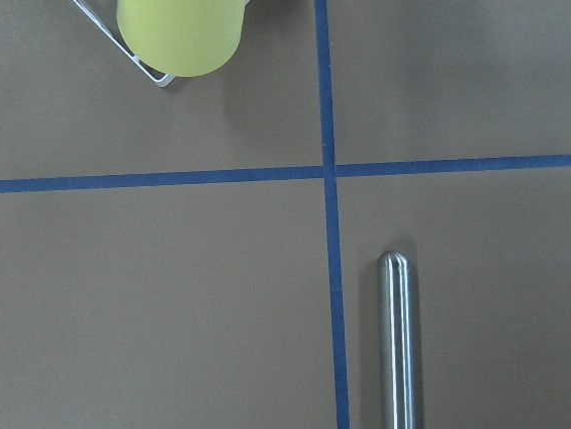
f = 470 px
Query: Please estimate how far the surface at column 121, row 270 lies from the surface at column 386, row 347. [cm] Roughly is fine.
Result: 21
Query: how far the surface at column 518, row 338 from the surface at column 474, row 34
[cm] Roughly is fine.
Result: 24
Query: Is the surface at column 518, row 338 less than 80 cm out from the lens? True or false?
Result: true
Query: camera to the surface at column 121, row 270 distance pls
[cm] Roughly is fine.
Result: 36
